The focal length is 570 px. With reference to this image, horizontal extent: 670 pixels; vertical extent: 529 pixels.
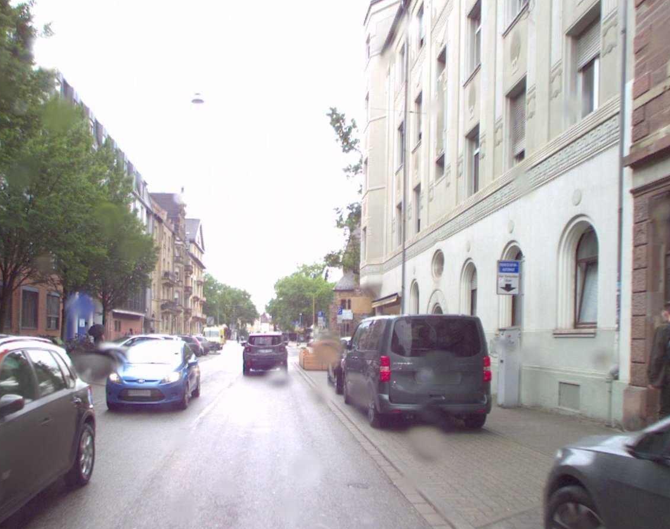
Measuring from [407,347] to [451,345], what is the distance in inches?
27.2

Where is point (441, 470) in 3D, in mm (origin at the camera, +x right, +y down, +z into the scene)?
(1127, 2268, 6341)

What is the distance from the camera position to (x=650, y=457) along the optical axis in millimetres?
2927

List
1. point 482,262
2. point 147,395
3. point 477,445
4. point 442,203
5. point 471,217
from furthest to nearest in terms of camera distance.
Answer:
point 442,203
point 471,217
point 482,262
point 147,395
point 477,445

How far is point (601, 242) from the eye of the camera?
1079 centimetres

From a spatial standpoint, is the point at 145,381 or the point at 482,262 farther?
the point at 482,262

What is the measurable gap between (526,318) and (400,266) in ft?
41.1

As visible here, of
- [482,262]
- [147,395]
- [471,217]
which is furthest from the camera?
[471,217]

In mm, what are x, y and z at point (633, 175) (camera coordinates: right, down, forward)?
(4477, -1265, 9849)

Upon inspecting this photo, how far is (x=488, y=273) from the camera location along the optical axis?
15861mm

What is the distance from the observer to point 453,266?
18.7 m

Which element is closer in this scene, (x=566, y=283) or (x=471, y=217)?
(x=566, y=283)

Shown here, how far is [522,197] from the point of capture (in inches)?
556

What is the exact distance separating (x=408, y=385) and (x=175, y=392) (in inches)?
193

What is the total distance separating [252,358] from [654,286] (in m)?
14.9

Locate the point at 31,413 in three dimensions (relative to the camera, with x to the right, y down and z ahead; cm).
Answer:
(-231, 111, 395)

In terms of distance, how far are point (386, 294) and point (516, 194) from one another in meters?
14.7

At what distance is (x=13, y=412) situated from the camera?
3.78 m

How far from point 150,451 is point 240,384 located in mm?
10548

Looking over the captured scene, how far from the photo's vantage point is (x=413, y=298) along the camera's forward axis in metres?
24.0

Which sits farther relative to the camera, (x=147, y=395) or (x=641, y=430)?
(x=147, y=395)

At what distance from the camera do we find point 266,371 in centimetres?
2429

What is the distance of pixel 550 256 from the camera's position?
496 inches
